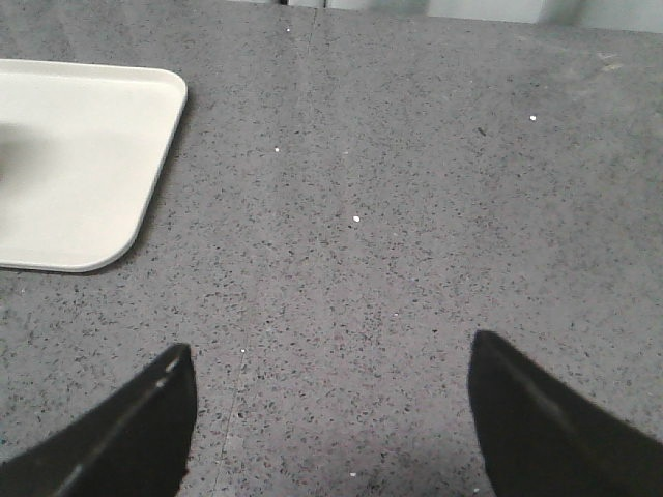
does the tool need to go right to center on the plate at pixel (73, 167) -> no
The plate at pixel (73, 167): still ahead of the fingertips after they advance 0.1 m in the direction they face? -> yes
